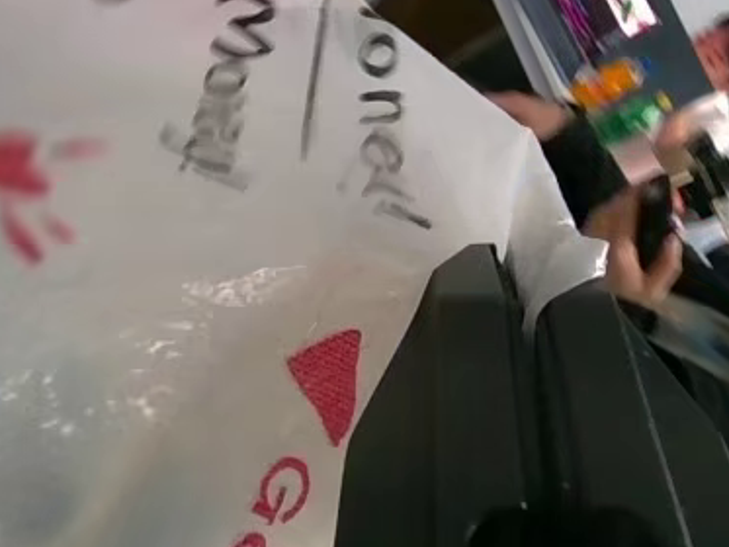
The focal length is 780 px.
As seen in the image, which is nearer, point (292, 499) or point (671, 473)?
point (671, 473)

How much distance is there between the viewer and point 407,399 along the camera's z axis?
0.232ft

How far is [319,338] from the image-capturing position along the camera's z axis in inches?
4.33

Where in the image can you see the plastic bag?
(100, 233)

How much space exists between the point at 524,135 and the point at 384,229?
24 millimetres

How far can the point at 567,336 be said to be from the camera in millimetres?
73

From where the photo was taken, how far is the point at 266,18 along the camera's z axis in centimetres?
11.7

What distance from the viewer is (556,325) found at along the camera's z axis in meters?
0.075

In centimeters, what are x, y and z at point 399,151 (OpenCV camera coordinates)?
(0.5, -1.7, 10.8)

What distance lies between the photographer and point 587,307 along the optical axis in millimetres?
77

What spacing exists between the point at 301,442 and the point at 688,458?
0.057 metres

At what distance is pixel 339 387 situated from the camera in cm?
10.8

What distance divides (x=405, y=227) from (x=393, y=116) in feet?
0.054

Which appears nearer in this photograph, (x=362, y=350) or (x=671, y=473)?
(x=671, y=473)

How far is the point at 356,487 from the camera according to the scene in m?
0.065

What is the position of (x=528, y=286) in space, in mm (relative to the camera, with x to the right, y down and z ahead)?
(19, 1, 86)
